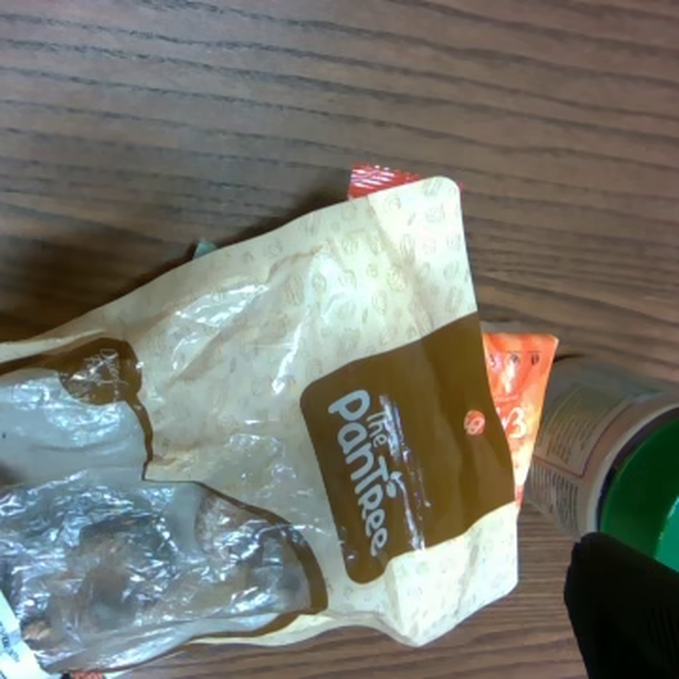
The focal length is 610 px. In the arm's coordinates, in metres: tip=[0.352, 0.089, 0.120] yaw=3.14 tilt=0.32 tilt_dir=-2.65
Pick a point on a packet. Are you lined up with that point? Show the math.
Packet: pixel (217, 455)
Where the gripper would land: (199, 389)
Error right in the picture ~ 0.005 m
Error up in the picture ~ -0.020 m
Picture right, in the arm's axes = (cos(yaw), sin(yaw)) = (cos(3.14), sin(3.14)) = (-1.000, 0.002)
Picture up, in the arm's axes = (-sin(yaw), cos(yaw)) = (-0.002, -1.000)
Move = error right * picture right + error up * picture up = 0.005 * (-1.000, 0.002) + (-0.020) * (-0.002, -1.000) = (-0.005, 0.020) m
Goal = tip + move = (0.352, 0.089) + (-0.005, 0.020) = (0.347, 0.109) m
Distance to move = sqrt((-0.005)**2 + 0.020**2) = 0.021 m
Lined up (within 0.02 m)? 0.021 >= 0.02, so no
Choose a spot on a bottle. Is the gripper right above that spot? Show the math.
Bottle: pixel (662, 472)
Where the gripper would land: (199, 389)
Error right in the picture ~ 0.134 m
Error up in the picture ~ -0.029 m
Picture right, in the arm's axes = (cos(yaw), sin(yaw)) = (cos(3.14), sin(3.14)) = (-1.000, 0.002)
Picture up, in the arm's axes = (-sin(yaw), cos(yaw)) = (-0.002, -1.000)
Move = error right * picture right + error up * picture up = 0.134 * (-1.000, 0.002) + (-0.029) * (-0.002, -1.000) = (-0.134, 0.029) m
Goal = tip + move = (0.352, 0.089) + (-0.134, 0.029) = (0.218, 0.118) m
Distance to move = sqrt((-0.134)**2 + 0.029**2) = 0.137 m
Lined up (within 0.02 m)? 0.137 >= 0.02, so no
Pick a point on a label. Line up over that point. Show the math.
Label: pixel (406, 432)
Where the gripper would land: (199, 389)
Error right in the picture ~ 0.061 m
Error up in the picture ~ -0.018 m
Picture right, in the arm's axes = (cos(yaw), sin(yaw)) = (cos(3.14), sin(3.14)) = (-1.000, 0.002)
Picture up, in the arm's axes = (-sin(yaw), cos(yaw)) = (-0.002, -1.000)
Move = error right * picture right + error up * picture up = 0.061 * (-1.000, 0.002) + (-0.018) * (-0.002, -1.000) = (-0.061, 0.018) m
Goal = tip + move = (0.352, 0.089) + (-0.061, 0.018) = (0.291, 0.107) m
Distance to move = sqrt((-0.061)**2 + 0.018**2) = 0.064 m
Lined up to begin with (within 0.02 m)? 0.064 >= 0.02, so no
